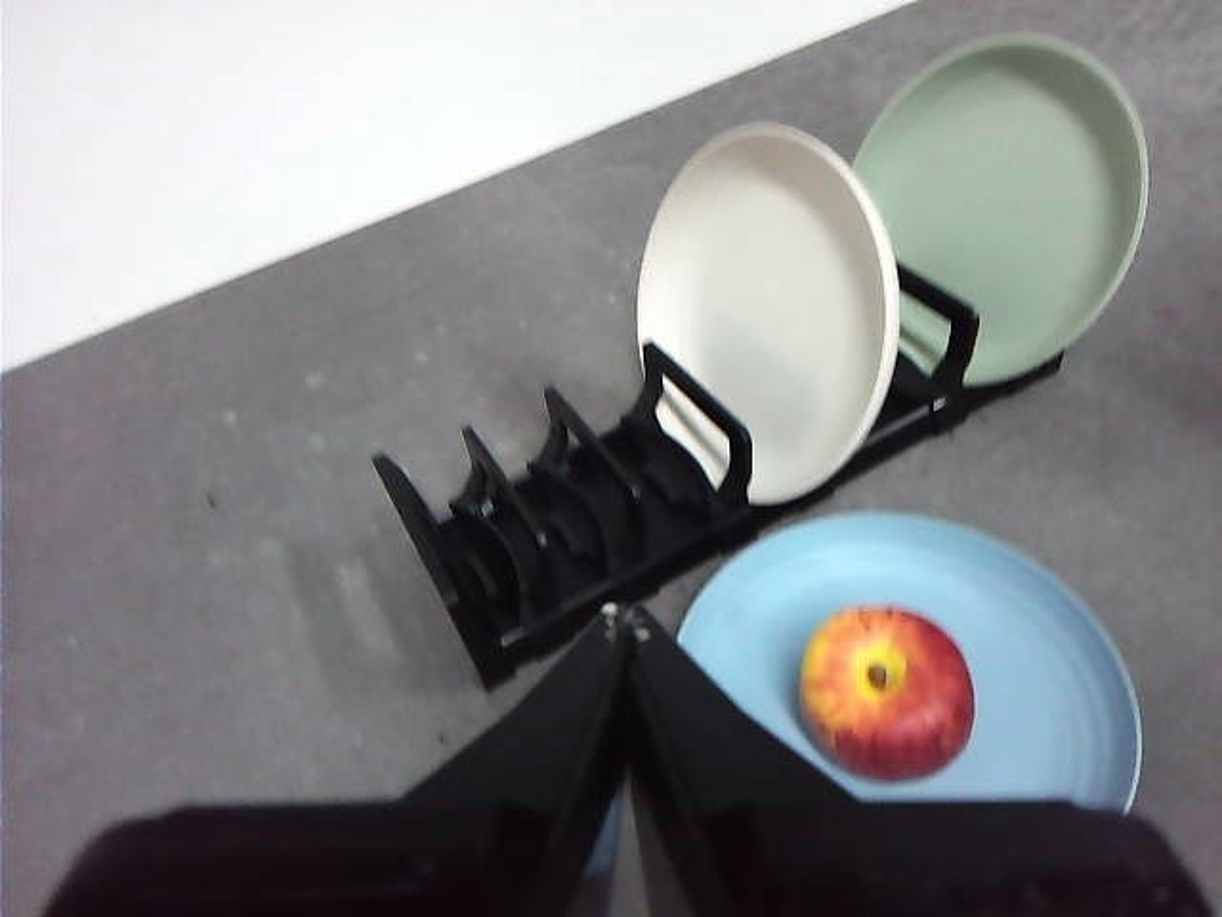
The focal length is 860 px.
- the apple @ (x=888, y=698) width (real) (m): 0.073
- the blue plate @ (x=1058, y=725)/the rack @ (x=613, y=511) farther from lens: rack
- the apple @ (x=888, y=698) distance to camera (m): 0.375
